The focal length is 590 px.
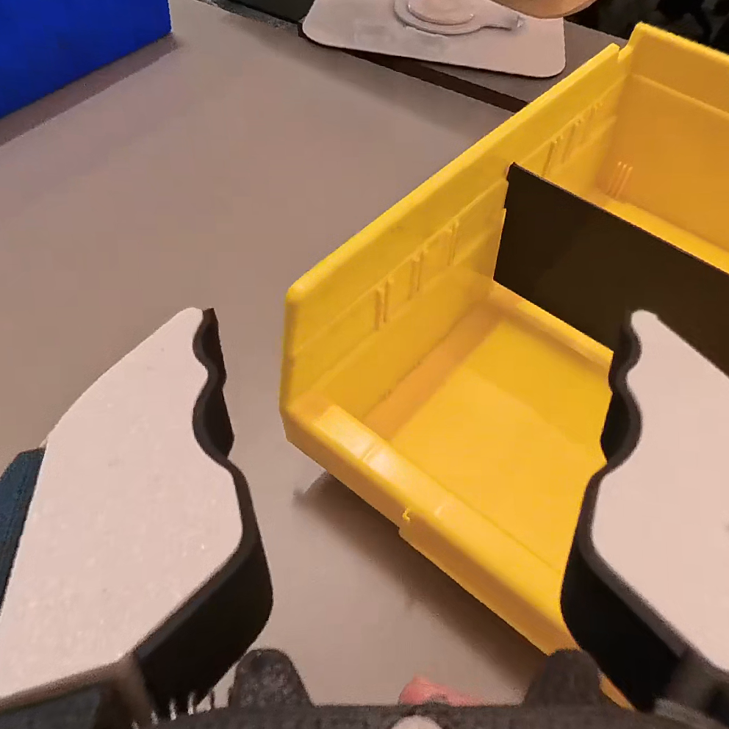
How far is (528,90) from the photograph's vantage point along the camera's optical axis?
0.46m

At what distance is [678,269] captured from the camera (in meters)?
0.24

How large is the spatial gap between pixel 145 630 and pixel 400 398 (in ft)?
0.75

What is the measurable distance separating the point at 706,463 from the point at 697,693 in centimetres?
3.2

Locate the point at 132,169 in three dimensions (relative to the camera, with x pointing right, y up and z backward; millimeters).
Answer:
(-145, 126, -390)

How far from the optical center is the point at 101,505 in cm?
8.2

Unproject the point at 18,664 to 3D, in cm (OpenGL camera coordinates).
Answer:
(-3.5, -3.0, -6.5)

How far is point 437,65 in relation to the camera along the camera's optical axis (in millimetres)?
478

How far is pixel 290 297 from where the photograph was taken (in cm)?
19.7

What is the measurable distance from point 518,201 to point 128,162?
0.26 metres

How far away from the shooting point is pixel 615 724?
0.05 m

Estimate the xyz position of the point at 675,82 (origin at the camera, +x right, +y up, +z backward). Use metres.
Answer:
(0.180, 0.162, -0.317)

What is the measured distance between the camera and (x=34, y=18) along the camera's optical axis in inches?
15.47

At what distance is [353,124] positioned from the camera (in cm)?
42.7

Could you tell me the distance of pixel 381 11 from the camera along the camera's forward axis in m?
0.52
